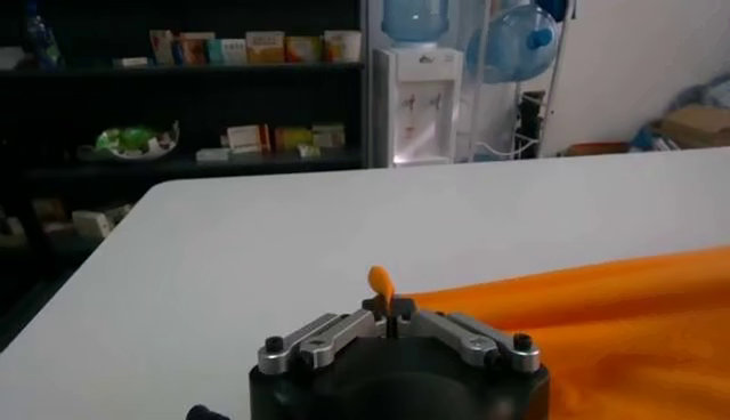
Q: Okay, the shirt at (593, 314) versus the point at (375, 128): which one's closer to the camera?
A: The shirt at (593, 314).
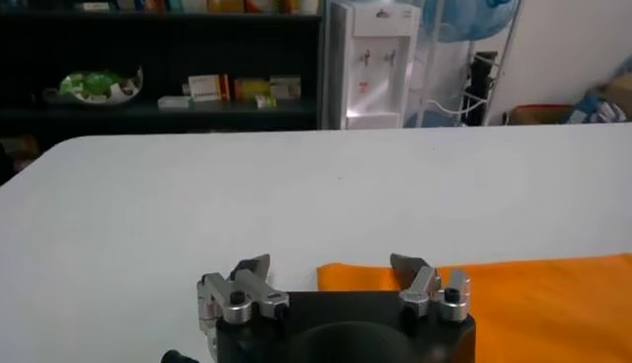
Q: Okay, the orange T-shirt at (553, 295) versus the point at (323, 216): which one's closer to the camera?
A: The orange T-shirt at (553, 295).
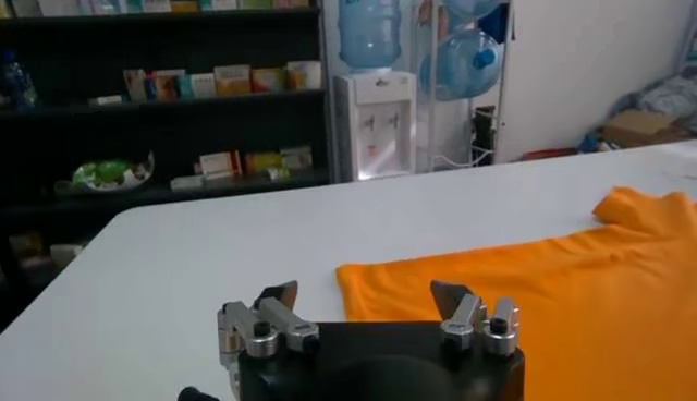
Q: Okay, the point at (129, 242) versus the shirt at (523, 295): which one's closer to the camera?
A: The shirt at (523, 295).
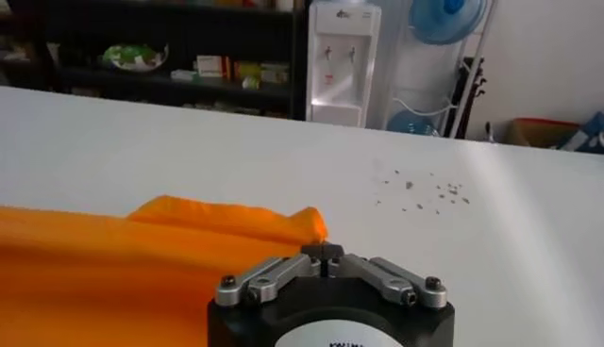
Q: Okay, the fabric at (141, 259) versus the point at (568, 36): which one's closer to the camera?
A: The fabric at (141, 259).
